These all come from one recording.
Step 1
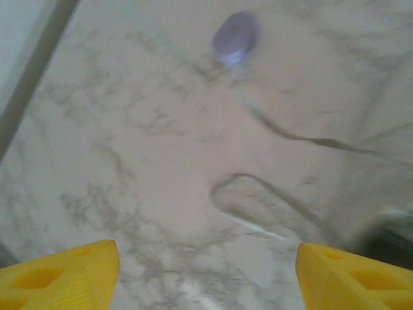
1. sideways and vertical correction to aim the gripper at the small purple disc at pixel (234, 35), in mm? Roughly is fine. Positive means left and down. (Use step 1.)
-29, -77
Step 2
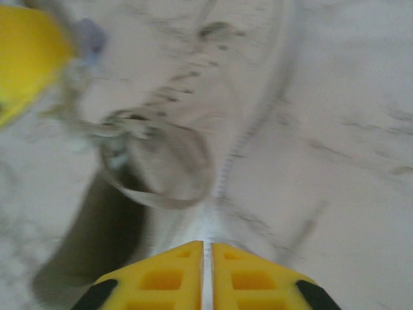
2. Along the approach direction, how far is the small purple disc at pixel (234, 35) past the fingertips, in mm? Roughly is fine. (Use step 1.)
246
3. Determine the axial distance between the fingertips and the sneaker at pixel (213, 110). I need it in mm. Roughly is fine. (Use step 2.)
91
